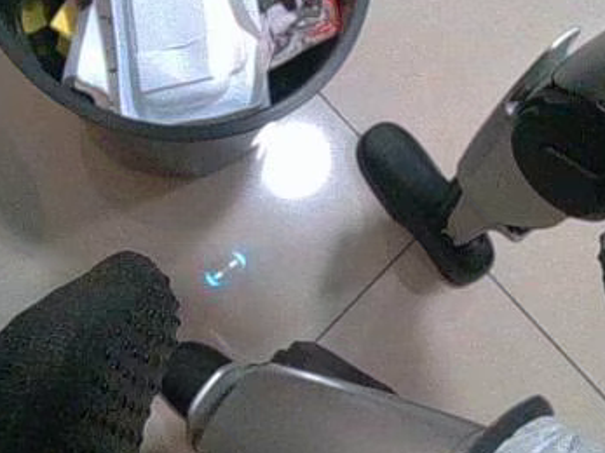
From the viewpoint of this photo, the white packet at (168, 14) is 500 millimetres away.
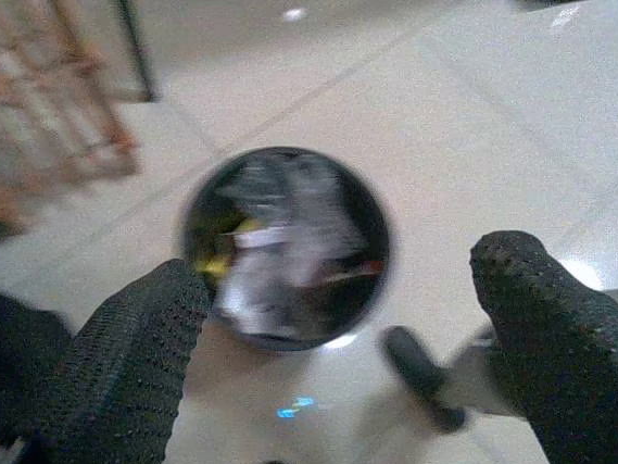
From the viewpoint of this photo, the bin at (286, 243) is 559 millimetres away.
